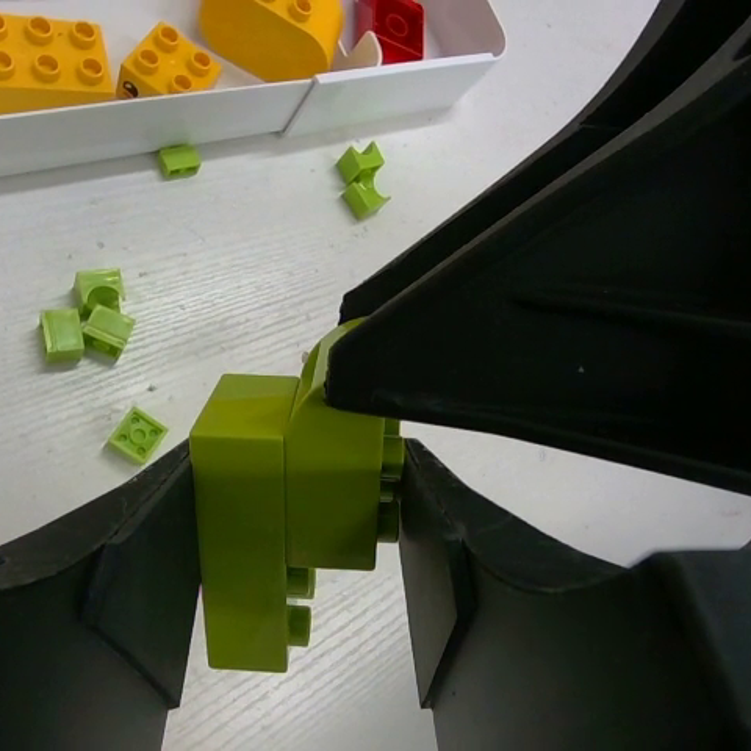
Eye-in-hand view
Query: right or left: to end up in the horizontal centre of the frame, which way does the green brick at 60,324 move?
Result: right
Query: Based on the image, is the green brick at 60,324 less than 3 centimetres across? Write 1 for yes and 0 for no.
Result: 1
